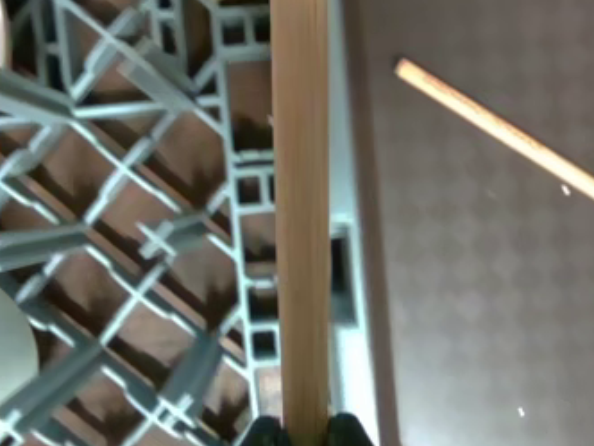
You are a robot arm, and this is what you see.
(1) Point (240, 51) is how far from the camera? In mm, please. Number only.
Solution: 246
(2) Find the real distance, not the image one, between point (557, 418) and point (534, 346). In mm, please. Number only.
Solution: 36
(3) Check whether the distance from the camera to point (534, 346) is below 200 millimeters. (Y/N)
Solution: N
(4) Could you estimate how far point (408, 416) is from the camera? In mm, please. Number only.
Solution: 268
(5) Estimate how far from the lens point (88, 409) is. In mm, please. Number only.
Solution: 266
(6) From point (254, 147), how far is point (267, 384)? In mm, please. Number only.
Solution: 105
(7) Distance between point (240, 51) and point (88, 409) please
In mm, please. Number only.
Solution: 175
